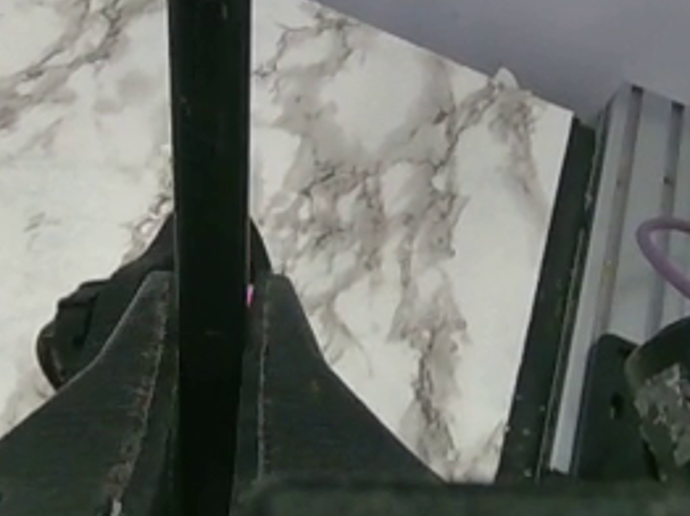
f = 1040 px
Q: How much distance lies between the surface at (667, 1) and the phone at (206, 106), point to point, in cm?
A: It's about 60.3 cm.
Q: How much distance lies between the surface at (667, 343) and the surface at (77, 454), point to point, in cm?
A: It's about 36.8 cm.
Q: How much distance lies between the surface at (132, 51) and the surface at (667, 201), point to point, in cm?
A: It's about 34.2 cm.
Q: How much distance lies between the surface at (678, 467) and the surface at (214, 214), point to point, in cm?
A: It's about 34.5 cm.
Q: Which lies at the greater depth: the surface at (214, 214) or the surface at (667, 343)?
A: My answer is the surface at (667, 343).
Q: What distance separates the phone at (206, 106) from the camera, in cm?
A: 9.9 cm or so.
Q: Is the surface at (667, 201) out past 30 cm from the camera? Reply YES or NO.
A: YES
